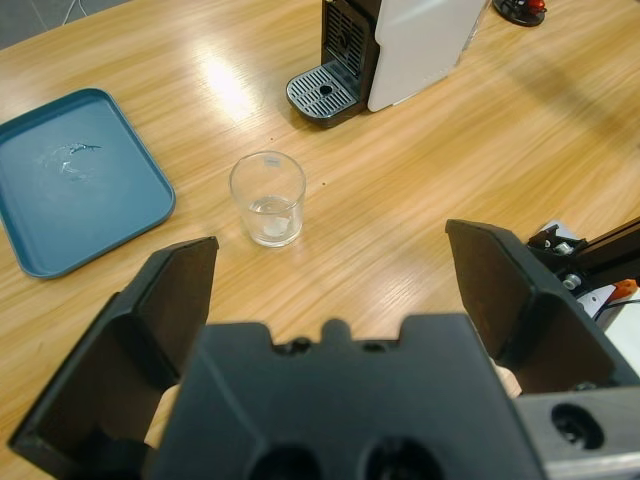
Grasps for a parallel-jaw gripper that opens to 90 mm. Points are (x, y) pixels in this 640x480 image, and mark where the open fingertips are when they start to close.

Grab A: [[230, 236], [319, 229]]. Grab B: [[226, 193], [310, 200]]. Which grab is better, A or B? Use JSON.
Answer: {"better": "B", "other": "slips"}

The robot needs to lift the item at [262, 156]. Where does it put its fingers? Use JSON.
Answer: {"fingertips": [[226, 200], [312, 191]]}

